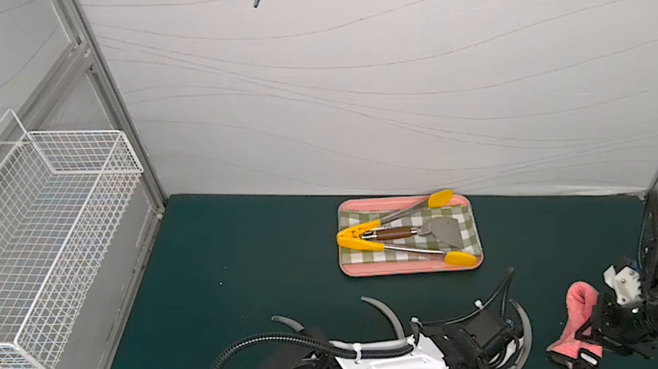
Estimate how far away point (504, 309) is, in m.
0.838
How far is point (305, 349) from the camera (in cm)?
53.8
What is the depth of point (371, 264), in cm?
109.5
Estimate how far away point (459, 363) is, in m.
0.682
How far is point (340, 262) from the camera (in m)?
1.101
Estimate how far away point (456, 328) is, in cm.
75.6
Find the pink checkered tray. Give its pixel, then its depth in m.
(395, 234), 1.134 m
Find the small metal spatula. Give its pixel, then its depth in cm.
(447, 230), 116.7 cm
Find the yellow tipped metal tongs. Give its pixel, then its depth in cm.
(350, 237), 111.6 cm
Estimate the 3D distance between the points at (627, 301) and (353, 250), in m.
0.560
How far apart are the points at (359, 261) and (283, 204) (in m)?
0.250
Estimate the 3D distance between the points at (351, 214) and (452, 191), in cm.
24.4
